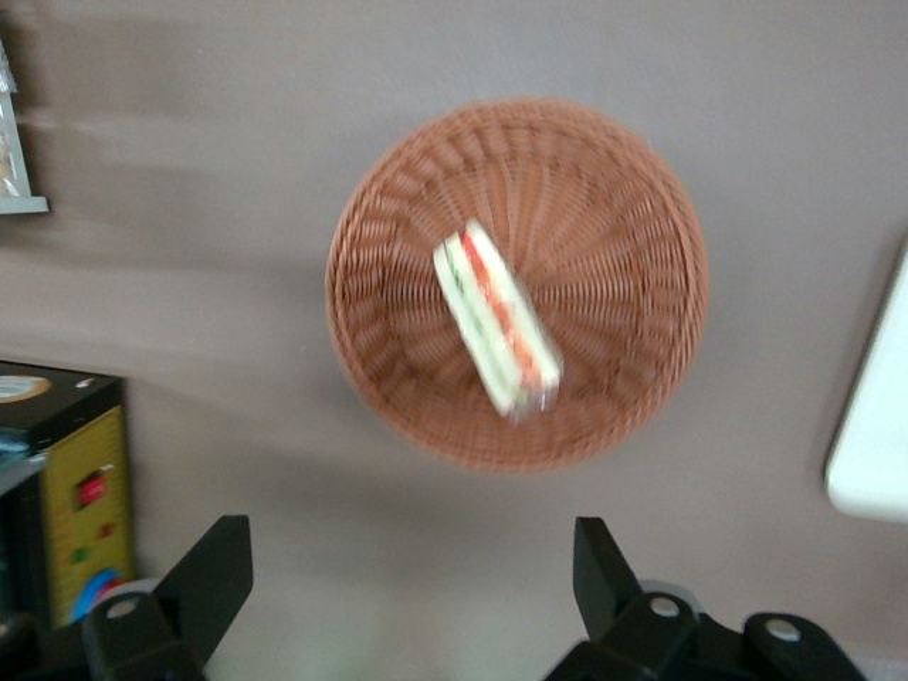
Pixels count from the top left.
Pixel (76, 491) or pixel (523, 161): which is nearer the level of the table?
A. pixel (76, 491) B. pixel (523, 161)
B
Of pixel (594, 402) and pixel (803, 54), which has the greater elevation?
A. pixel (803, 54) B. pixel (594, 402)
B
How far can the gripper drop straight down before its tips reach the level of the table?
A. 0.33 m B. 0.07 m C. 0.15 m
A
